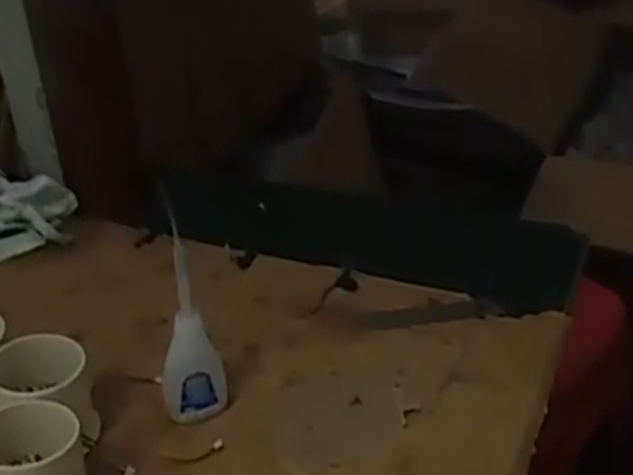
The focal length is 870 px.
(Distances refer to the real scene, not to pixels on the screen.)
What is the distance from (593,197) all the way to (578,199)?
29 mm

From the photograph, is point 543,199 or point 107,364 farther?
point 543,199

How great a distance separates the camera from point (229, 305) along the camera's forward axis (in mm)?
568

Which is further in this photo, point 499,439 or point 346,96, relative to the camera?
point 346,96

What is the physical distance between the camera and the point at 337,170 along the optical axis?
1180mm

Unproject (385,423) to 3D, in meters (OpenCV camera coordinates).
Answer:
(0.038, 0.102, 0.478)

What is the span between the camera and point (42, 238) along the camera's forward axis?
637mm

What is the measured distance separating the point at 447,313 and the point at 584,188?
781mm

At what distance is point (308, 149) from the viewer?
1141mm

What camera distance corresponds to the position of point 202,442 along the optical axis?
1.531 feet

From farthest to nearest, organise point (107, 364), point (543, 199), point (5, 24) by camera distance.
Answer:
point (543, 199)
point (5, 24)
point (107, 364)

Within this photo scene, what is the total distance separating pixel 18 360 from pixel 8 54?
28.9 centimetres

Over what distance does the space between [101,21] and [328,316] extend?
10.59 inches

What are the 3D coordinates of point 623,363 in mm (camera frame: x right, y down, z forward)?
(421, 172, 1210)

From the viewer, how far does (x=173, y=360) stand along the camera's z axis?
47.1cm

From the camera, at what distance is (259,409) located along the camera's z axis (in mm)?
487

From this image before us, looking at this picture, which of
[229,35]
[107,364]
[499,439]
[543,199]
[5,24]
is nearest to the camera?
[499,439]

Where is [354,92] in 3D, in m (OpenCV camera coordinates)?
(0.048, -0.185, 1.112)

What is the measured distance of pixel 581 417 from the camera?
1.300 metres

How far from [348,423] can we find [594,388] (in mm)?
859

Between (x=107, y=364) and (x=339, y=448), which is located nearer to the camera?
(x=339, y=448)

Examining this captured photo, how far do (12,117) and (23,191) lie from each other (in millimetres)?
75

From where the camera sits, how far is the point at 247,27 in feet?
3.281
